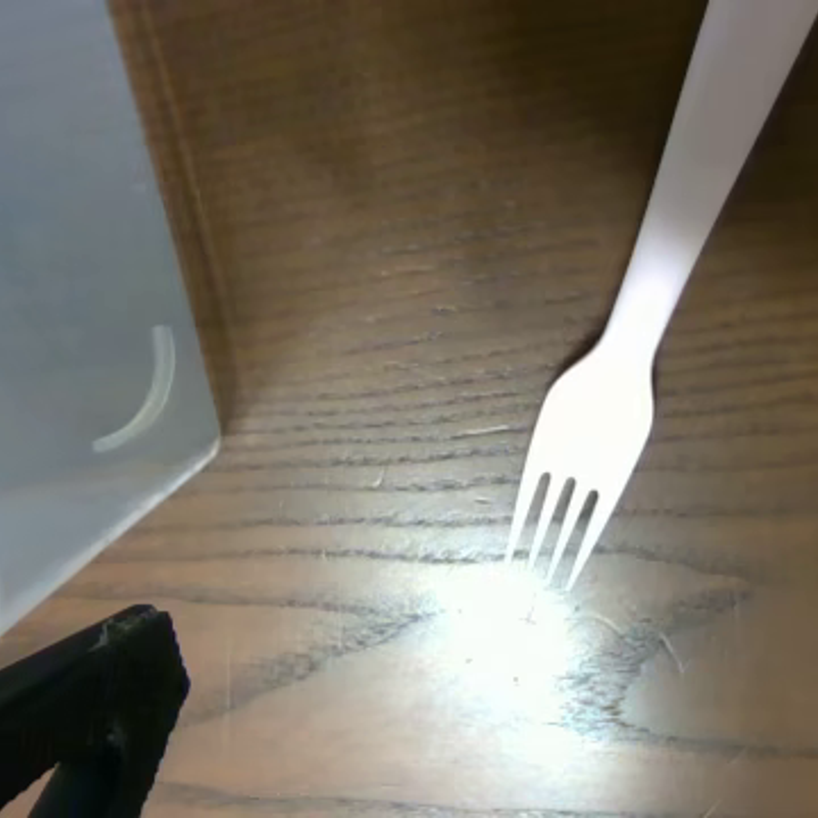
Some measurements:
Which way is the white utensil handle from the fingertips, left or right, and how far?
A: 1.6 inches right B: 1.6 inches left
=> A
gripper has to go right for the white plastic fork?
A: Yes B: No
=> A
